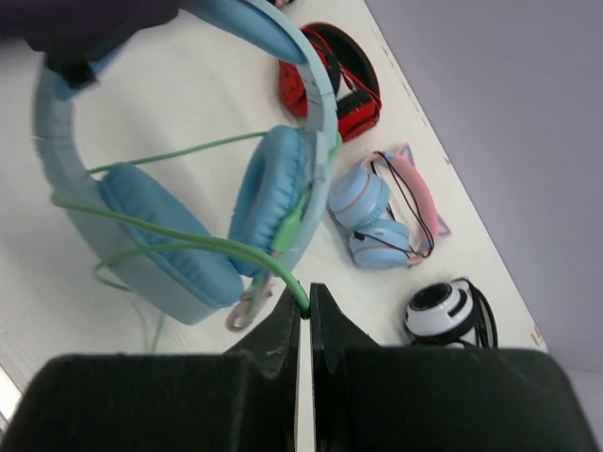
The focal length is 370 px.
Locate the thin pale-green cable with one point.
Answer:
[188,240]

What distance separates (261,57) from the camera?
1.694 ft

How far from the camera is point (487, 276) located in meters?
0.69

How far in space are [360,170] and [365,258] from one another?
11.6 centimetres

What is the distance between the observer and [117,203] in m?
0.21

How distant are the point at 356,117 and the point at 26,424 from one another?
0.49m

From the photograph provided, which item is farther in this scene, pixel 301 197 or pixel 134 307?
pixel 134 307

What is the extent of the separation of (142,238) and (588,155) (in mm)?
618

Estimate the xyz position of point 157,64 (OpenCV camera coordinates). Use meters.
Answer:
(-0.176, -0.194, 0.435)

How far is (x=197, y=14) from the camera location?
0.21 metres

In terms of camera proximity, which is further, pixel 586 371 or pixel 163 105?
pixel 586 371

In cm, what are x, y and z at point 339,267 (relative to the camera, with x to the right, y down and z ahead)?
(4.6, 5.5, 51.6)

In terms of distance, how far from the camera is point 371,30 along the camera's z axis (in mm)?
653

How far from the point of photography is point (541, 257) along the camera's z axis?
0.67 m

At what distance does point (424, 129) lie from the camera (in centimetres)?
67.7

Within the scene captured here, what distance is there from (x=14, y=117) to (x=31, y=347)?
0.22m

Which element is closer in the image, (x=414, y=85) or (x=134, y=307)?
(x=134, y=307)

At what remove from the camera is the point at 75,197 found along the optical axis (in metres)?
0.21

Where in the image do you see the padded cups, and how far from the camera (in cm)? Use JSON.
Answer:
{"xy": [268, 202], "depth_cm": 24.1}
